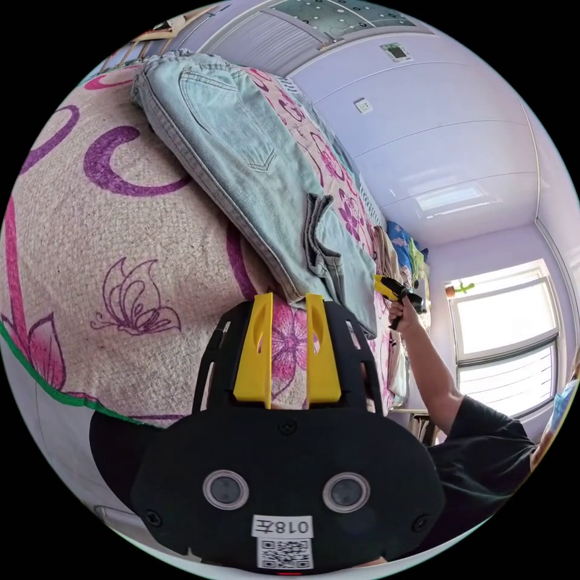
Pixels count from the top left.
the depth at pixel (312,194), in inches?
12.0 in.

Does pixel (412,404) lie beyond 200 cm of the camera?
No.

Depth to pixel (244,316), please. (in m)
0.099 m.

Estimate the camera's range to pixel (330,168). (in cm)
53.8 cm.

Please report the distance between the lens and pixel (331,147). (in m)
0.717 m.

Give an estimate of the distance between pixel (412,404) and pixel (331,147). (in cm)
206.8 cm.

